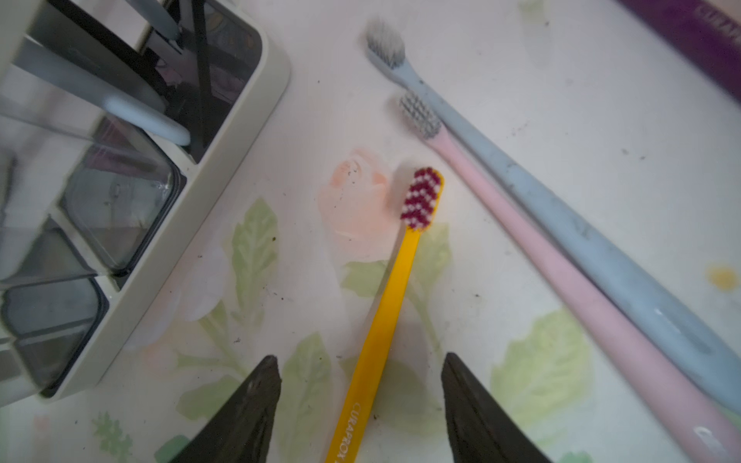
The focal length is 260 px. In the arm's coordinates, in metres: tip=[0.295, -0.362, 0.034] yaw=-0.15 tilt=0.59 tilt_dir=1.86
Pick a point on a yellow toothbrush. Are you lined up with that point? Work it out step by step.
Yellow toothbrush: pixel (385, 316)
Where the gripper would land: (374, 351)
Offset right in the picture ≈ 0.005 m
Offset up in the picture ≈ 0.015 m
Picture right, in the arm's axes = (cos(yaw), sin(yaw)) = (cos(-0.15), sin(-0.15)) = (0.989, -0.149)
Picture up, in the arm's axes = (-sin(yaw), cos(yaw)) = (0.149, 0.989)
Move = offset right · picture right + offset up · picture up = 0.005 · (0.989, -0.149) + 0.015 · (0.149, 0.989) = (0.007, 0.014) m
Goal = tip + move = (0.295, -0.362) + (0.007, 0.014) = (0.302, -0.348) m
Length of the move = √(0.007² + 0.014²) = 0.016 m
Lined up (within 0.02 m)? 0.016 < 0.02, so yes
